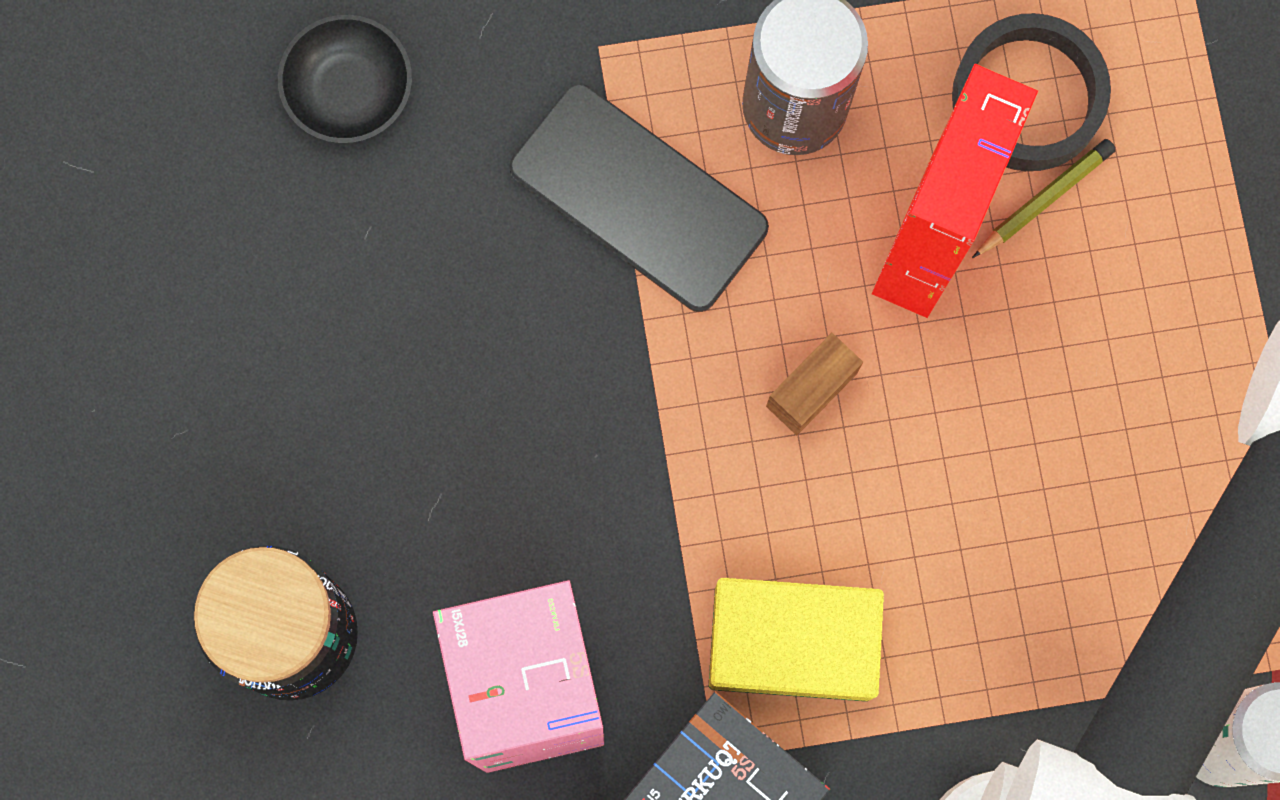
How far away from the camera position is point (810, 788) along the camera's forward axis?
133.3 centimetres

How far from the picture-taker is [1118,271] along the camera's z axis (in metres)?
1.450

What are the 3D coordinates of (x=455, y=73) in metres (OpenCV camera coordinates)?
(-0.115, -0.204, 1.471)

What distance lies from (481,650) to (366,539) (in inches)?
9.79

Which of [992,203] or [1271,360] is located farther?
[992,203]

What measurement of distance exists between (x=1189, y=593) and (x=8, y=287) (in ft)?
2.410

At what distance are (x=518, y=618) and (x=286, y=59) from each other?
0.441m

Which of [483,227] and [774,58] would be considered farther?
[483,227]

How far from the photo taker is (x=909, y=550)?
1416 mm

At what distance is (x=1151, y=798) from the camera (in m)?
1.121

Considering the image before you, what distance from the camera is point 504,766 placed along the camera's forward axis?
136.1 centimetres

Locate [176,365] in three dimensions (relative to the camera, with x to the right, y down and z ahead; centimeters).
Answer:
(-28.3, -2.1, 143.4)

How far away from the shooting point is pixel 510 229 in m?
1.452

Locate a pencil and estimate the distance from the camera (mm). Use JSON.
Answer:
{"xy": [1048, 195], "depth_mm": 1448}

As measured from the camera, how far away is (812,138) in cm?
142.5

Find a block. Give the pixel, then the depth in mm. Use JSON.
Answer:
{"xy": [814, 383], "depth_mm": 1398}

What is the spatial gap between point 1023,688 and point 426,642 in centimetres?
35.7

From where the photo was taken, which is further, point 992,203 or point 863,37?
point 992,203

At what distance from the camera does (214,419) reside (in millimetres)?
1428
